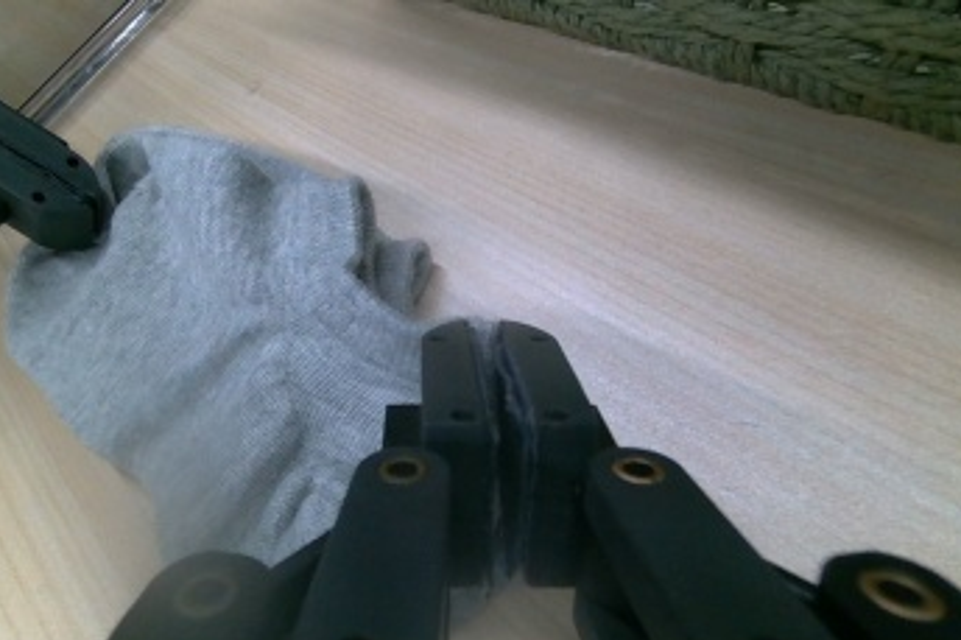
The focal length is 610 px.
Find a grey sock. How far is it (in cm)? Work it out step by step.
Location: (213, 336)
Endpoints: (118, 461), (344, 181)
Apparent size = √((344 − 118)² + (461 − 181)²) = 360 px
Real size ≈ 8.2 cm
Depth = focal length × real size / apparent size = 610 × 8.2 / 360 = 13.9 cm
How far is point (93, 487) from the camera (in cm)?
14.5
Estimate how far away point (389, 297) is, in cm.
12.5
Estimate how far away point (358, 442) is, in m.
0.11
